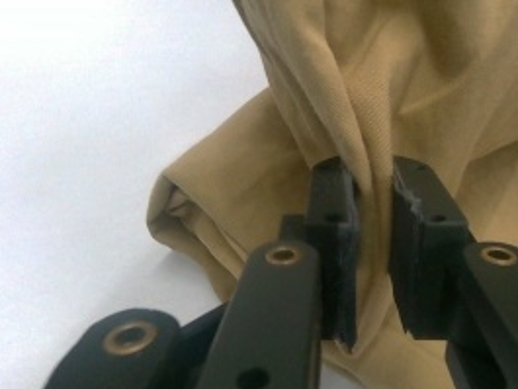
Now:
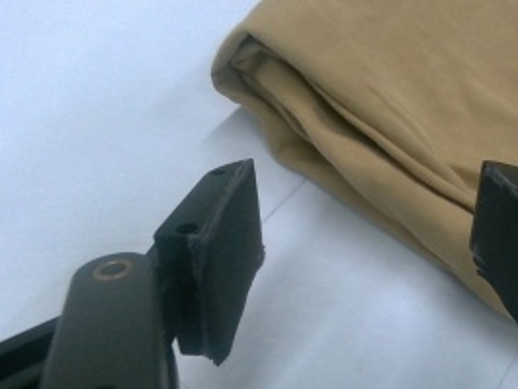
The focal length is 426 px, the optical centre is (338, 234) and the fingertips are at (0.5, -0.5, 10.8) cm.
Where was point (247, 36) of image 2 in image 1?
[171, 184]
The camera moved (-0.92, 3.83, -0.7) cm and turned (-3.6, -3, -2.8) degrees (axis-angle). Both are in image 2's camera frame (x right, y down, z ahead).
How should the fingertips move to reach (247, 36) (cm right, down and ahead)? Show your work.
Match in image 1: (171, 184)
Lens distortion: small
With the camera's turn undone = (171, 184) rotated by (3.6, 3, 2.8) degrees = (198, 150)
Shift in y = 150 − 36 = 114 px
Pixels from centre = 150 − 234 = -84 px
Depth = (focal length × move down − pixels from centre × move ahead) / shift = (426 × 3.83 − (-84) × (-0.7)) / 114 = (1631.58 − 58.8) / 114 = 1572.78 / 114 = 13.8 cm
Right of the camera = (x − centre x) × depth / focal length = (247 − 338) × 13.8 / 426 = -2.9 cm
Down from the camera = (y − centre y) × depth / focal length = (36 − 234) × 13.8 / 426 = -6.4 cm
Offset = (right, down, depth) − fingertips = (-2.9, -6.4, 13.8) − (0.5, -0.5, 10.8) = (-3.4, -5.9, 3.0) cm
Between the fingers? no
